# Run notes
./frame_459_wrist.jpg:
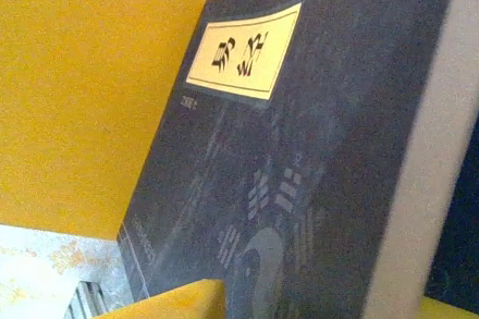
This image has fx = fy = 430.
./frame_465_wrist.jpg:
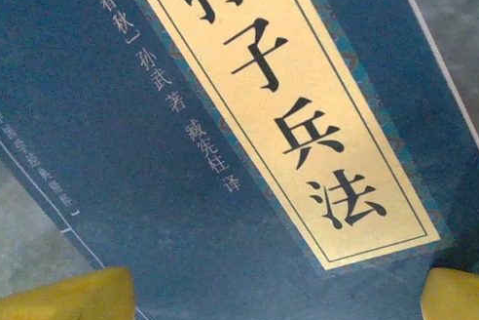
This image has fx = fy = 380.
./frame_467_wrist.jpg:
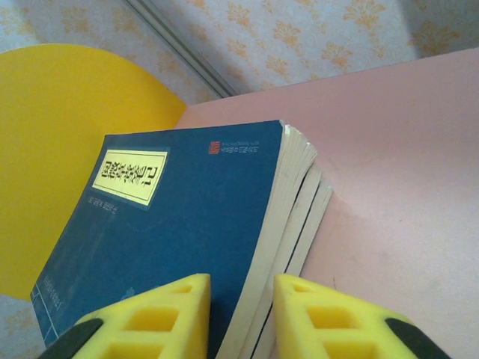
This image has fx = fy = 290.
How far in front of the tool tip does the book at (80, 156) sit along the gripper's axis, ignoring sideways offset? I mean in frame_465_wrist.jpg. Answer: 1 inch
